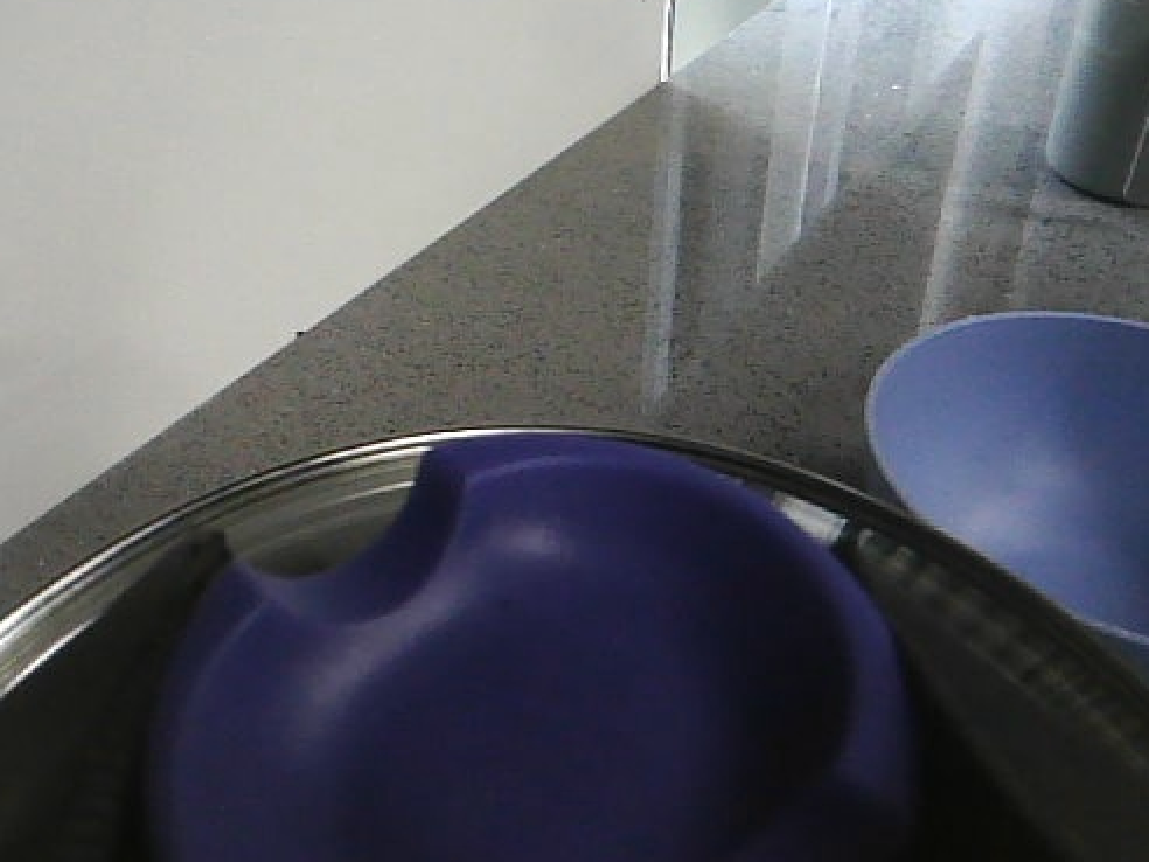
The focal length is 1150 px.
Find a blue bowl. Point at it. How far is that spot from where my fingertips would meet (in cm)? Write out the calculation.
Where the fingertips would meet: at (520, 618), depth ≈ 11.6 cm
Blue bowl: at (594, 678), depth ≈ 9.7 cm
Ahead = object depth - fingertip depth = 9.7 - 11.6 = -1.9 cm
Right of the fingertips ≈ 0.6 cm
Down from the fingertips ≈ -0.1 cm
Distance = sqrt(ahead^2 + right^2 + down^2) = sqrt((-1.9)^2 + 0.6^2 + (-0.1)^2) = 2.0 cm
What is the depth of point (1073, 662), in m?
0.171
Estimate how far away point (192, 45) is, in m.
0.405
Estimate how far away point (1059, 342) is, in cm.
40.3
